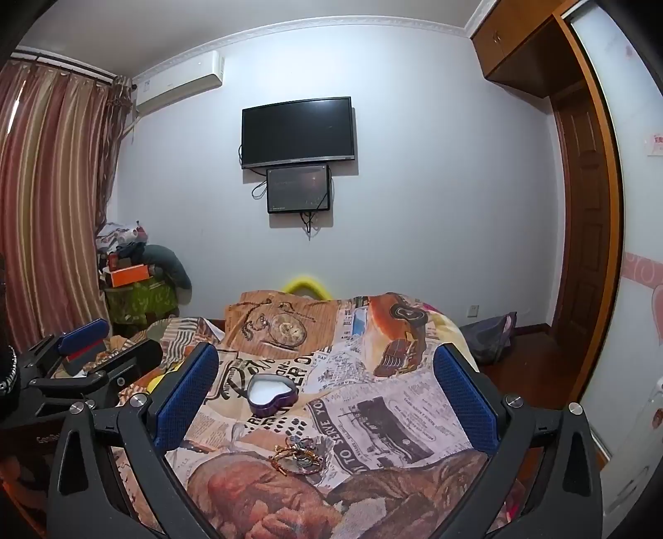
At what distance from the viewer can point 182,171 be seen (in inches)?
63.56

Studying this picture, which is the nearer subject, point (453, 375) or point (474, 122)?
point (453, 375)

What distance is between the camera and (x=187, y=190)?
64.68 inches

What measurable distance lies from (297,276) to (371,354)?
1.121 m

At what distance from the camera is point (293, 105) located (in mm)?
1385

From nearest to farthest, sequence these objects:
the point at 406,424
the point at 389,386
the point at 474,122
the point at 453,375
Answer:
the point at 453,375 < the point at 406,424 < the point at 389,386 < the point at 474,122

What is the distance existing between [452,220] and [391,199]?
0.439 meters

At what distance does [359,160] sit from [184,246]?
1394 mm

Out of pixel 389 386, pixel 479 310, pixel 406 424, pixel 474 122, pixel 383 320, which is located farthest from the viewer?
pixel 479 310

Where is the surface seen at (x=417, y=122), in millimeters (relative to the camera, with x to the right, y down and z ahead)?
(625, -998, 1391)

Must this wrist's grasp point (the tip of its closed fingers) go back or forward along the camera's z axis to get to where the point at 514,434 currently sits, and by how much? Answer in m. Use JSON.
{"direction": "back", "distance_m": 0.082}

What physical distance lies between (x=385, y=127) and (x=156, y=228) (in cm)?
186.4

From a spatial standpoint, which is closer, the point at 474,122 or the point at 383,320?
the point at 383,320

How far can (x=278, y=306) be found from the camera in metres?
0.905

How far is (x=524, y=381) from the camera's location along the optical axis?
1.129 meters

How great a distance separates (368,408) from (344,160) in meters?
1.405

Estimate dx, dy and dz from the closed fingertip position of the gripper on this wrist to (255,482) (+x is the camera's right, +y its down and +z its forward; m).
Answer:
(-0.082, 0.212, 0.092)

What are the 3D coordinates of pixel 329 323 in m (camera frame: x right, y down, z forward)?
(0.024, 0.181, 0.935)

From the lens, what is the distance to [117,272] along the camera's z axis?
4.142 ft

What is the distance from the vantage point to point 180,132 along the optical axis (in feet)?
5.082

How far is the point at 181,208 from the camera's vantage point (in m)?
1.675

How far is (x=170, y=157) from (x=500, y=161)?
8.129 ft

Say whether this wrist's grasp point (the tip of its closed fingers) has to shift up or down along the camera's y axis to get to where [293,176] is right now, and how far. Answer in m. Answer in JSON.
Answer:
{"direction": "up", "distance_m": 0.634}

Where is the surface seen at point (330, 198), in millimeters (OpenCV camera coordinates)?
(42, -459, 1520)

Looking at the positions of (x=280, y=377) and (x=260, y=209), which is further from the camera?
(x=260, y=209)

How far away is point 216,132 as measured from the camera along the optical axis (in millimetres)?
1533

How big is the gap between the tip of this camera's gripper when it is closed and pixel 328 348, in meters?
0.552
